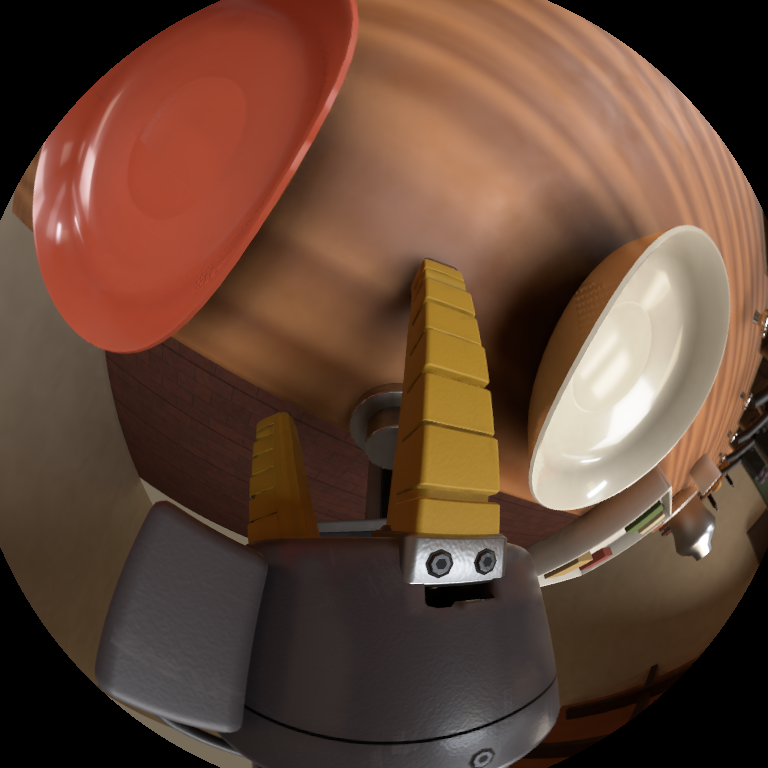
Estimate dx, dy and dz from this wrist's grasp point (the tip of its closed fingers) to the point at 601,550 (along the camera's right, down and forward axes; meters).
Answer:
(0.477, 0.358, 0.174)

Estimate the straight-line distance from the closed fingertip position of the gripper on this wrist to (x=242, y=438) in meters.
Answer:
1.770

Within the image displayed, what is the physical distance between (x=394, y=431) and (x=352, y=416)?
0.028 metres

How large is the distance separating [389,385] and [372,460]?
43mm

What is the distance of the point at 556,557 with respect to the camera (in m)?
0.257

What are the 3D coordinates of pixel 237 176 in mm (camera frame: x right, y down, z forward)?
(-62, -88, 68)

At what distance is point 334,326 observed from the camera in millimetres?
119

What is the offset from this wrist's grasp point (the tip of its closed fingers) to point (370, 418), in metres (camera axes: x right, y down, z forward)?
(-0.009, 0.010, -0.003)

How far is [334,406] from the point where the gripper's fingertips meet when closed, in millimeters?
31

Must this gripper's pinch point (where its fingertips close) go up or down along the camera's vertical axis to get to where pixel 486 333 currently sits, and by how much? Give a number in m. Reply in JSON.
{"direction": "up", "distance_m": 0.035}

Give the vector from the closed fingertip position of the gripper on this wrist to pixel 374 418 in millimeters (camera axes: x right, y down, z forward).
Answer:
(-6, 10, -6)

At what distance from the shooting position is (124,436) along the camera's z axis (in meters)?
1.727

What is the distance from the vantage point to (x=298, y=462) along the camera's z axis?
11.1cm

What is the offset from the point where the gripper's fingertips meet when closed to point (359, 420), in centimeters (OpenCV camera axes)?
(-1.5, 1.2, 0.0)

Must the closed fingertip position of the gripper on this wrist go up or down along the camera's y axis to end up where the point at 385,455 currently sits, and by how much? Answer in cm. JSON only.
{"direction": "down", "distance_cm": 3.0}

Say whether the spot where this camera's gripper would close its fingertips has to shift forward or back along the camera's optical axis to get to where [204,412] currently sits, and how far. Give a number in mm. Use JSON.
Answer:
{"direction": "forward", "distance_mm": 1294}

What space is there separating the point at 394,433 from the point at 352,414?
1.11 inches

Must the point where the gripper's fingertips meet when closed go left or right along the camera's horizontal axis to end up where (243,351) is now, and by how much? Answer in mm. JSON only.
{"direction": "left", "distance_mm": 81}

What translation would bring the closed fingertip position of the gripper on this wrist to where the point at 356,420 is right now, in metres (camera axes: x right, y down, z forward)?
(-0.017, 0.012, 0.000)

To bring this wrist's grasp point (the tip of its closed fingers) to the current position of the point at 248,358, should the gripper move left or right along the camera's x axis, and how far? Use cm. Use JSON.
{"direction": "left", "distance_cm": 7.9}
